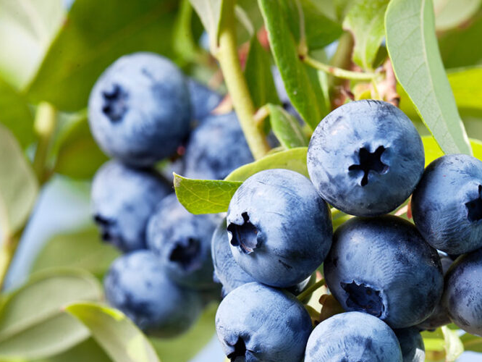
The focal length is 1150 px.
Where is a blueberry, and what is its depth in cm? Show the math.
Position in the image: (365, 157)
Edges: (321, 194), (409, 121)
Size in pixels = √((409 − 321)² + (194 − 121)²) = 114 px
Actual size ≈ 1.5 cm
Distance = focal length × actual size ÷ size in pixels = 1150 × 1.5 ÷ 114 = 15.1 cm
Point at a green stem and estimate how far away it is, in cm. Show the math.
Position in the image: (338, 70)
Edges: (300, 59), (375, 78)
Size in pixels = √((375 − 300)² + (78 − 59)²) = 77 px
Actual size ≈ 1.2 cm
Distance = focal length × actual size ÷ size in pixels = 1150 × 1.2 ÷ 77 = 17.9 cm
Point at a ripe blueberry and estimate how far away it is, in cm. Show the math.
Position in the image: (278, 227)
Edges: (268, 170), (289, 285)
Size in pixels = √((289 − 268)² + (285 − 170)²) = 117 px
Actual size ≈ 1.5 cm
Distance = focal length × actual size ÷ size in pixels = 1150 × 1.5 ÷ 117 = 14.7 cm
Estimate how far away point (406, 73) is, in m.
0.157
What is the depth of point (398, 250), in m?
0.148
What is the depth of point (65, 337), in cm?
23.8
